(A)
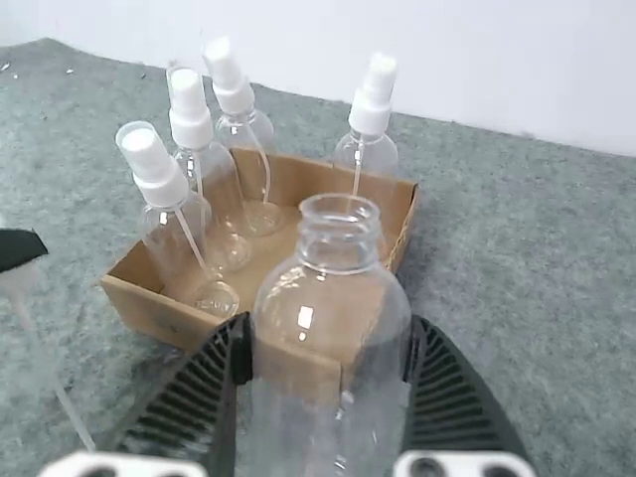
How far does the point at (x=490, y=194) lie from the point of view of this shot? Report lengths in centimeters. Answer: 38 cm
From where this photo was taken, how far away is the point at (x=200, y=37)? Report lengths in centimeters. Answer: 52 cm
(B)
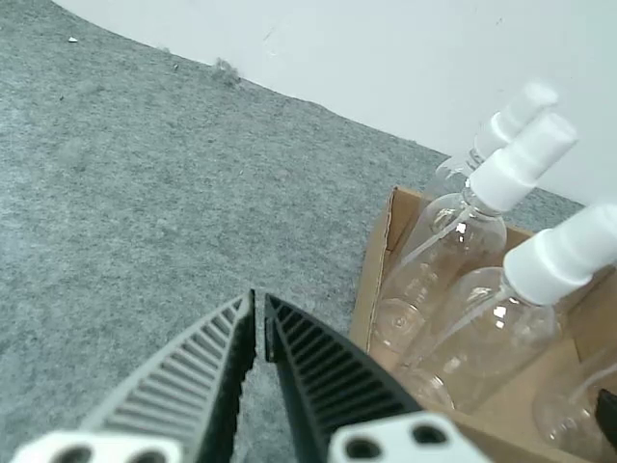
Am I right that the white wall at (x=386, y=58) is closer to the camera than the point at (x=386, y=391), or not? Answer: no
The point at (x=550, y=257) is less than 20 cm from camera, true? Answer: yes
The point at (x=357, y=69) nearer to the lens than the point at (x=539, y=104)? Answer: no
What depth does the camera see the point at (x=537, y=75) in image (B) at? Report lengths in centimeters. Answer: 45 cm
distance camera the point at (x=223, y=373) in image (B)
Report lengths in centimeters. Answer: 10 cm
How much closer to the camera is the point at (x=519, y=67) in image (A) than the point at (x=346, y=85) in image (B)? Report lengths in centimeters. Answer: 10 cm
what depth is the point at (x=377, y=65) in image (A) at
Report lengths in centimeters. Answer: 24 cm
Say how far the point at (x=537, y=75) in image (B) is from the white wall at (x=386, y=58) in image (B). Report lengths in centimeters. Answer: 16 cm
